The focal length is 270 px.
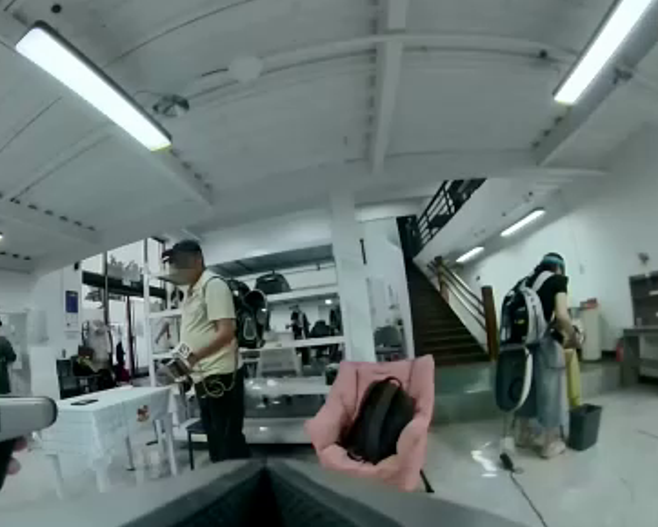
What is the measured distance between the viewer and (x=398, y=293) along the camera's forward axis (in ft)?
15.92

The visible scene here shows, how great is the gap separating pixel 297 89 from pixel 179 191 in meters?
1.83

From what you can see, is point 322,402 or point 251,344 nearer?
point 251,344

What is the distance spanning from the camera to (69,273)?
410.3 centimetres

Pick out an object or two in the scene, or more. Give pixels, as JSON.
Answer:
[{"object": "backpack", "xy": [522, 315]}]

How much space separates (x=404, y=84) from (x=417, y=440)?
245.9cm

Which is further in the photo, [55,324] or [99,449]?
[55,324]

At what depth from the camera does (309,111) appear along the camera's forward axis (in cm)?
230.6

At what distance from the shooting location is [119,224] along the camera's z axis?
319.8 cm

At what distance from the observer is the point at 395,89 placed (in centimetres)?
193.9

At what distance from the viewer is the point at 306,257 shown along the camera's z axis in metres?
2.82

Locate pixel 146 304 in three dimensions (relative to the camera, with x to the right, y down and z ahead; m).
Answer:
(-1.840, 0.360, 2.370)

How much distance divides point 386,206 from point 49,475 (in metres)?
9.84

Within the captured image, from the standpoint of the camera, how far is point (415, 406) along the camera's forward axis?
1340 mm

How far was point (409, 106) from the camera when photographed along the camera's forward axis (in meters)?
2.38

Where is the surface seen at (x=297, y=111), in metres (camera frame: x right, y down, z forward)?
(-0.227, -1.298, 2.268)

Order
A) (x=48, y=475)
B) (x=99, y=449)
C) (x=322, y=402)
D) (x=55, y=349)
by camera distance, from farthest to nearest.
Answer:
(x=55, y=349) → (x=322, y=402) → (x=48, y=475) → (x=99, y=449)

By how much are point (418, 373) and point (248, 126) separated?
92.28 inches
